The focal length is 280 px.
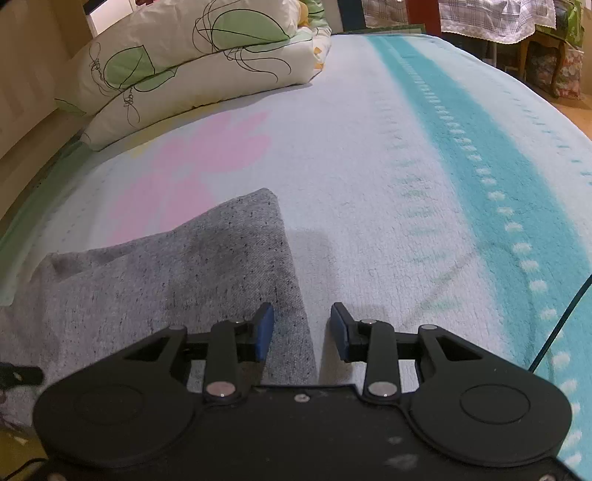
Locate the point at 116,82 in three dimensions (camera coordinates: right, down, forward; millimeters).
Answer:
(-402, -355, 414)

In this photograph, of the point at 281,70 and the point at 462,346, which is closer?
the point at 462,346

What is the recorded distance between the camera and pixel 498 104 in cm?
29.2

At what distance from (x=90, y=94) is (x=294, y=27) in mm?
475

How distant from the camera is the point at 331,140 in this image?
28.8 cm

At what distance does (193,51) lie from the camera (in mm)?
391

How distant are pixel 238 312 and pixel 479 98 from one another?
431 millimetres

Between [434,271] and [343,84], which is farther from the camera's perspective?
[343,84]

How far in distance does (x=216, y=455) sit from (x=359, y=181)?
22.7 cm

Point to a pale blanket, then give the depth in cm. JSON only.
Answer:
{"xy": [370, 185], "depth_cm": 22.8}

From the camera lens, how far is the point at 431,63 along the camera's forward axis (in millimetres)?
433

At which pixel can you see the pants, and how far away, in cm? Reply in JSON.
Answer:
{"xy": [167, 274], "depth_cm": 17.3}

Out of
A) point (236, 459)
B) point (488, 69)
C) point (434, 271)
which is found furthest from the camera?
point (488, 69)

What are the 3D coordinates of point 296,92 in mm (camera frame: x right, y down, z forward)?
(-11, -262, 418)

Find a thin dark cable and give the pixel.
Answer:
(554, 333)

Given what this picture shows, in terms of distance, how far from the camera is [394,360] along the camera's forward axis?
2.68 inches

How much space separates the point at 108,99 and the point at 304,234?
61.2 cm

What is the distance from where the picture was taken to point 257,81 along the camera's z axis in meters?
0.430

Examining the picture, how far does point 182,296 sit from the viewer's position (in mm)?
160

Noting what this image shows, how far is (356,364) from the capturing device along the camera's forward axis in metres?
0.127
